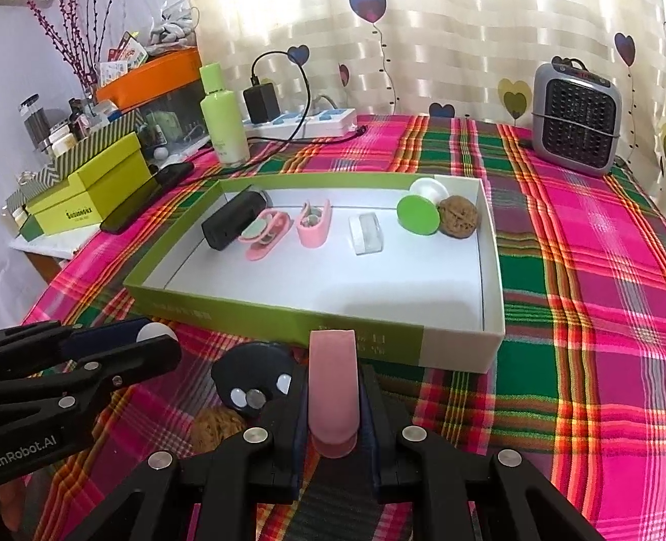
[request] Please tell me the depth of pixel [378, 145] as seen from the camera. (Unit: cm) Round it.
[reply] 38 centimeters
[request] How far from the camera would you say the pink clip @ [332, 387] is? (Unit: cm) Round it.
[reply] 10 centimeters
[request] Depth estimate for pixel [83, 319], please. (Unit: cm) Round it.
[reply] 23 centimeters
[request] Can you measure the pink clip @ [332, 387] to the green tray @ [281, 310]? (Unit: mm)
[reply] 59 millimeters
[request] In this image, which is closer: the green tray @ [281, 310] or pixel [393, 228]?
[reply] the green tray @ [281, 310]
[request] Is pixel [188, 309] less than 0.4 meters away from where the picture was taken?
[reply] yes
